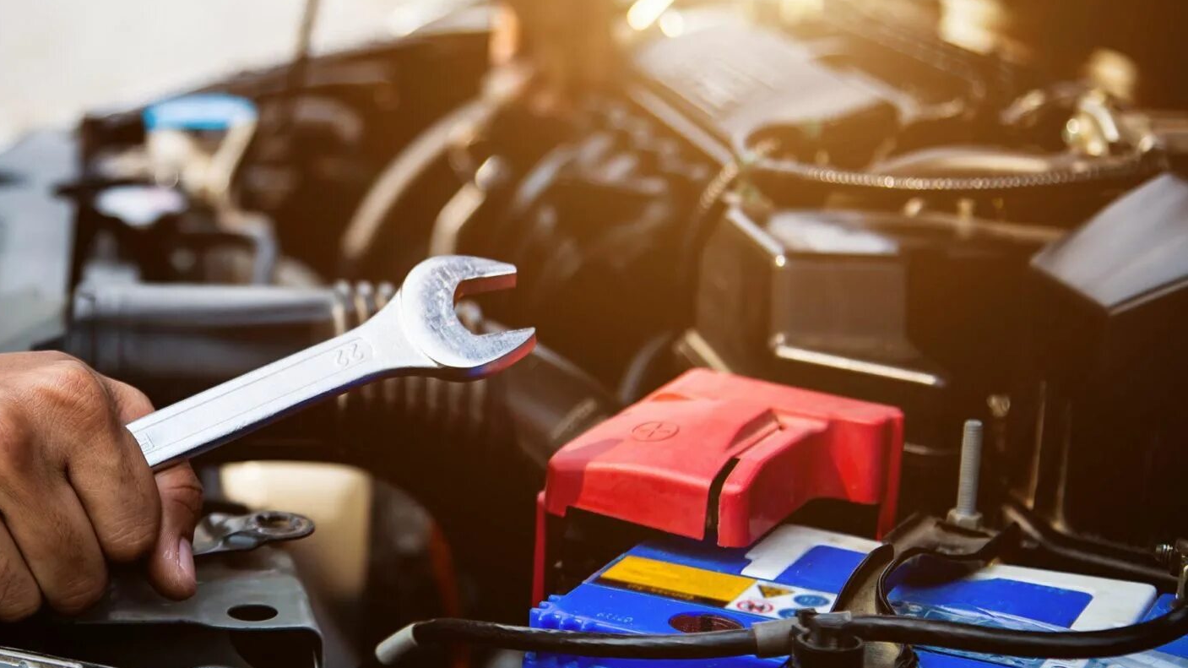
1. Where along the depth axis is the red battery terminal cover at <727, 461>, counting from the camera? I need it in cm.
70 cm
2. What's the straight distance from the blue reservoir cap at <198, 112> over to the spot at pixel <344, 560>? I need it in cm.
36 cm
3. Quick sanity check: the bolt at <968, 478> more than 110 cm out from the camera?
no
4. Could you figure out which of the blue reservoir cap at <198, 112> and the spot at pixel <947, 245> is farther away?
the blue reservoir cap at <198, 112>
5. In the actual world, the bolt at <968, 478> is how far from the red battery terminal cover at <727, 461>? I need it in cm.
7 cm
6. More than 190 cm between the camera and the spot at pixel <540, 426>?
no
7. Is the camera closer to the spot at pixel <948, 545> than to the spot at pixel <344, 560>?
yes
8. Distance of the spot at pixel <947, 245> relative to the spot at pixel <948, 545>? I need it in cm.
15 cm
